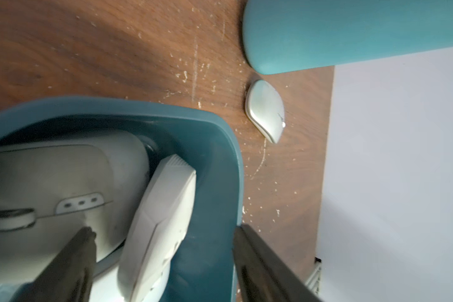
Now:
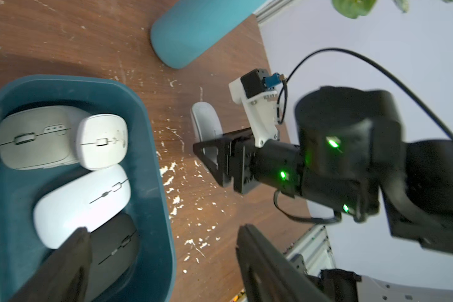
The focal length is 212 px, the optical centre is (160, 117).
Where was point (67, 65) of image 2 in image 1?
[118, 38]
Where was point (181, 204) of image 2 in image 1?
hidden
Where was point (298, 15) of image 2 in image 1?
hidden
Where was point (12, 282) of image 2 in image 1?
out of view
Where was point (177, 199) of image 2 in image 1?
hidden
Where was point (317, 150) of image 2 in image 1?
out of view
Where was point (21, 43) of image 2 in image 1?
out of view
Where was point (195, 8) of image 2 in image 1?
[366, 1]
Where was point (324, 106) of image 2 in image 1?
moved
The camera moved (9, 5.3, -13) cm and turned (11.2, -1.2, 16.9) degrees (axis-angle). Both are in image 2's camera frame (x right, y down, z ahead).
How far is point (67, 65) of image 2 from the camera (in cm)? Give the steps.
Match in image 1: (118, 38)
Lens distortion: small, but non-square pixels can throw off triangulation
Depth ≈ 28.6 cm
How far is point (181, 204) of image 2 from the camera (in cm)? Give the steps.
Match in image 1: hidden, so can't triangulate
Depth ≈ 34.8 cm
